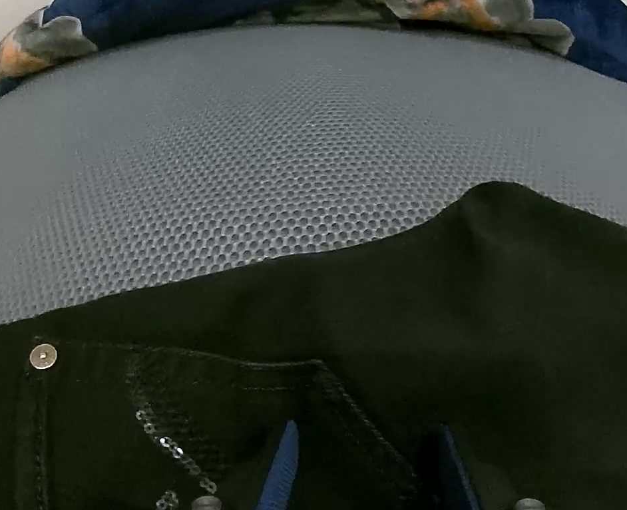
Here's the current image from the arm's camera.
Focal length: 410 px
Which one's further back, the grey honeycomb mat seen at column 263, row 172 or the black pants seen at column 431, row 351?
The grey honeycomb mat.
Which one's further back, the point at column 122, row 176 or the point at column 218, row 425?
The point at column 122, row 176.
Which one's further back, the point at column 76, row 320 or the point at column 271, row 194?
The point at column 271, row 194.
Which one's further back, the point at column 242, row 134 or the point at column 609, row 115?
The point at column 609, row 115.
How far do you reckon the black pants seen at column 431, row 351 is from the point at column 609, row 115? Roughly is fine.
34 cm.
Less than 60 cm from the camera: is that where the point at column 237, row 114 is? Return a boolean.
True
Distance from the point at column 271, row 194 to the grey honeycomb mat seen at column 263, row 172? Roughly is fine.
2 cm.
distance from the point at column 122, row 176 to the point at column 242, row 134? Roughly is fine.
8 cm.
